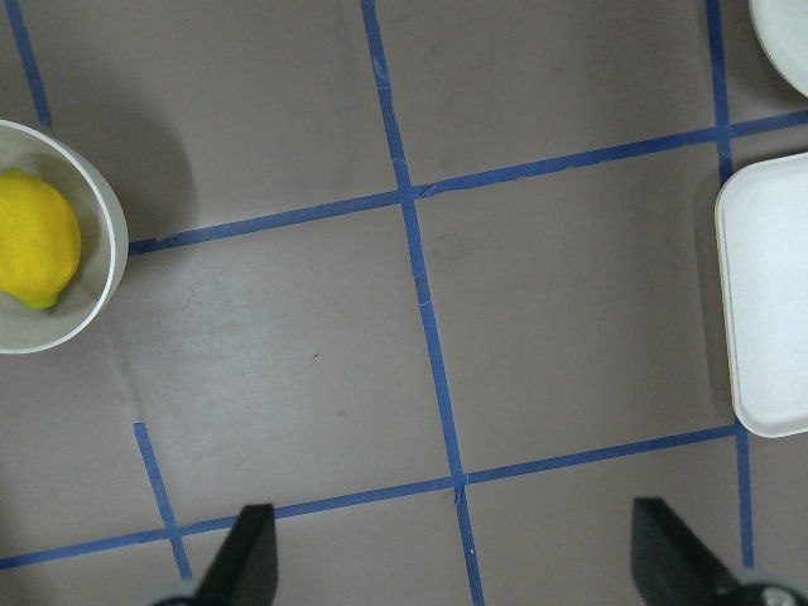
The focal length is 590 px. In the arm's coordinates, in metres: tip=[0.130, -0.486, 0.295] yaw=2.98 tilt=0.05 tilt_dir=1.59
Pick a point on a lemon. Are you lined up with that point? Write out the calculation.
Lemon: pixel (41, 236)
Where the gripper would land: (418, 314)
Gap right in the image ≈ -0.251 m
Gap up in the image ≈ 0.072 m
Image right, in the arm's axes = (cos(yaw), sin(yaw)) = (cos(2.98), sin(2.98)) = (-0.987, 0.161)
Image up, in the arm's axes = (-sin(yaw), cos(yaw)) = (-0.161, -0.987)
Move = gap right · image right + gap up · image up = -0.251 · (-0.987, 0.161) + 0.072 · (-0.161, -0.987) = (0.236, -0.111) m
Goal = tip + move = (0.130, -0.486) + (0.236, -0.111) = (0.366, -0.597) m
Length of the move = √(0.236² + (-0.111)²) = 0.261 m
Lined up (within 0.02 m)? 0.261 ≥ 0.02, so no
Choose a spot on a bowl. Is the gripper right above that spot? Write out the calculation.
Bowl: pixel (29, 331)
Where the gripper would land: (418, 314)
Gap right in the image ≈ -0.273 m
Gap up in the image ≈ 0.005 m, ignoring height (the point only appears below the landing spot because of the viewpoint)
Image right, in the arm's axes = (cos(yaw), sin(yaw)) = (cos(2.98), sin(2.98)) = (-0.987, 0.161)
Image up, in the arm's axes = (-sin(yaw), cos(yaw)) = (-0.161, -0.987)
Move = gap right · image right + gap up · image up = -0.273 · (-0.987, 0.161) + 0.005 · (-0.161, -0.987) = (0.269, -0.049) m
Goal = tip + move = (0.130, -0.486) + (0.269, -0.049) = (0.399, -0.535) m
Length of the move = √(0.269² + (-0.049)²) = 0.273 m
Lined up (within 0.02 m)? 0.273 ≥ 0.02, so no
